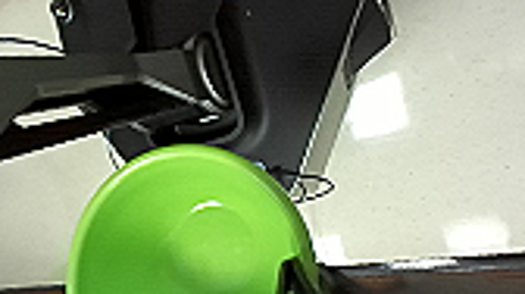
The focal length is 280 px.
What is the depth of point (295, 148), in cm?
44.2
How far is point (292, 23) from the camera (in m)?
0.418
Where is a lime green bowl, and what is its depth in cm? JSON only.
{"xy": [192, 229], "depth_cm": 18.2}
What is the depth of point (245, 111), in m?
0.457
